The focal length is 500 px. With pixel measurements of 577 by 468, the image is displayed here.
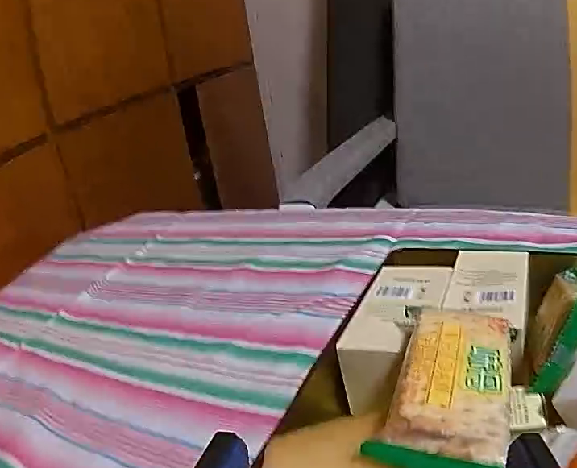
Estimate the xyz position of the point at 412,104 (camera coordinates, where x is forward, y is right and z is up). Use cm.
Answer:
(102.6, 25.7, 28.6)

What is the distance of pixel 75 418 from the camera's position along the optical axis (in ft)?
1.113

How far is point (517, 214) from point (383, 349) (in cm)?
31.2

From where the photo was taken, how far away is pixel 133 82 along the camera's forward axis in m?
1.028

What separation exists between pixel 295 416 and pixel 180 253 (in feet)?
1.275

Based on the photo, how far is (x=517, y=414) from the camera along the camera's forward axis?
20.2 centimetres

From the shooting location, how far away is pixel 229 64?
134.8 cm

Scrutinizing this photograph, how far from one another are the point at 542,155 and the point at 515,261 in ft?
2.365

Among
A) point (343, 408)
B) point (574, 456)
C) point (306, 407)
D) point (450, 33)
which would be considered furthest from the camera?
point (450, 33)

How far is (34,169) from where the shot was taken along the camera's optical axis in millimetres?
814

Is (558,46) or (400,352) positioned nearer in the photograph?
(400,352)

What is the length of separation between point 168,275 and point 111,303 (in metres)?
0.071

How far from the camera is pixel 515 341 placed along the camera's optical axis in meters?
0.234

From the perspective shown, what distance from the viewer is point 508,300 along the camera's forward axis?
0.853 feet

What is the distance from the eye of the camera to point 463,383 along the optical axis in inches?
7.37

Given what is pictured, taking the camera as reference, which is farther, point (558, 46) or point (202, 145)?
point (202, 145)

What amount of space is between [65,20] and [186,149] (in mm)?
456

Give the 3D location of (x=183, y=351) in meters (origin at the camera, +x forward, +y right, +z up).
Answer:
(0.394, -0.088, -0.094)

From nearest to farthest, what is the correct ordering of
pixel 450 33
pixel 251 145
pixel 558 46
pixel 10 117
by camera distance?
pixel 10 117
pixel 558 46
pixel 450 33
pixel 251 145

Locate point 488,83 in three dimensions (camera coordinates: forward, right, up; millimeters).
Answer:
(931, 396, 323)

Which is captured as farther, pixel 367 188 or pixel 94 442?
pixel 367 188

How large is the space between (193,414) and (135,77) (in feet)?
2.946

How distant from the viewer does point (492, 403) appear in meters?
0.177
